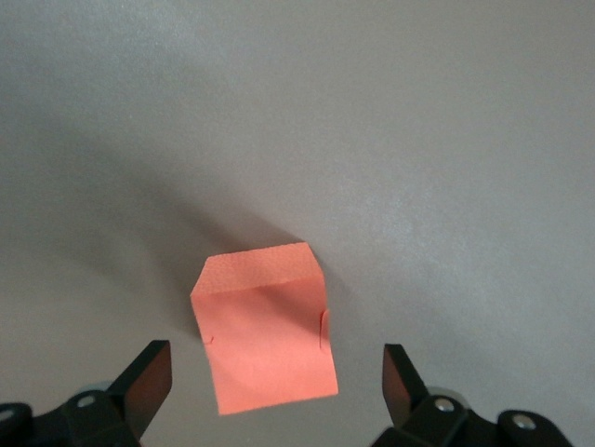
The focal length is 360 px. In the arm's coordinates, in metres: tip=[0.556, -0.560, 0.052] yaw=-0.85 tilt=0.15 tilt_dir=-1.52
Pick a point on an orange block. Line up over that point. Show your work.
Orange block: at (258, 300)
Where the gripper would land: (277, 363)
Offset right in the image ≈ -0.007 m
Offset up in the image ≈ 0.031 m
Image right, in the arm's axes = (cos(yaw), sin(yaw)) = (cos(-0.85), sin(-0.85)) = (0.660, -0.751)
Image up, in the arm's axes = (-sin(yaw), cos(yaw)) = (0.751, 0.660)
Move = offset right × image right + offset up × image up = -0.007 × (0.660, -0.751) + 0.031 × (0.751, 0.660) = (0.019, 0.026) m
Goal = tip + move = (0.556, -0.560) + (0.019, 0.026) = (0.575, -0.534) m
Distance to move = √(0.019² + 0.026²) = 0.032 m
Already lined up (within 0.02 m)? 0.032 ≥ 0.02, so no
